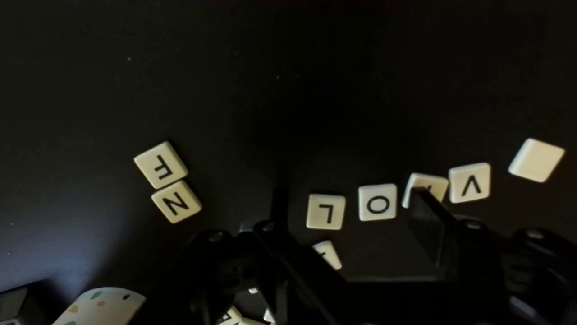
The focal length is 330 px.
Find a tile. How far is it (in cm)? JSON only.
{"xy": [533, 164], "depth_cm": 16.5}
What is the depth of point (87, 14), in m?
0.137
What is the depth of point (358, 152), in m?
0.164
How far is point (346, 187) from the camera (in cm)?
17.2
